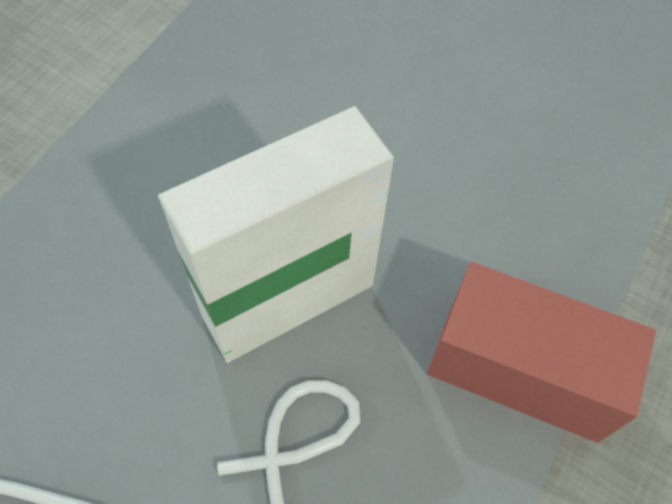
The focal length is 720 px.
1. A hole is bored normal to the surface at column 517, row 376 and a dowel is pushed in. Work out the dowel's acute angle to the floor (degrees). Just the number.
1
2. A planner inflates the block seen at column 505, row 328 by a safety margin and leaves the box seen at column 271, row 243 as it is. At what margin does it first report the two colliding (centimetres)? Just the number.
3
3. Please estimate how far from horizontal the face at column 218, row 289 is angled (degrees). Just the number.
90
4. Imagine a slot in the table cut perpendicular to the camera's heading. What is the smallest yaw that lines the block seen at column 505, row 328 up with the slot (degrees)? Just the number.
23
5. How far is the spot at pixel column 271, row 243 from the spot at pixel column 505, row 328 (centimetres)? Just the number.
9
